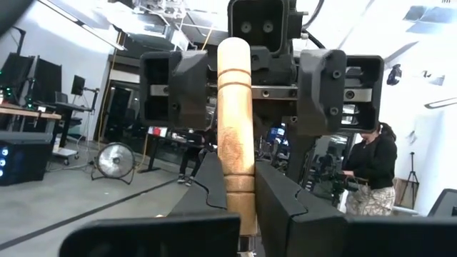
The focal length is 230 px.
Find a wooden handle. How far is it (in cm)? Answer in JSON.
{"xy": [235, 134], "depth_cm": 9.8}
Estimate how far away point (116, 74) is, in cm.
509.5
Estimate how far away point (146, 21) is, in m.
4.069
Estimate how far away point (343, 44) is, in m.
3.745
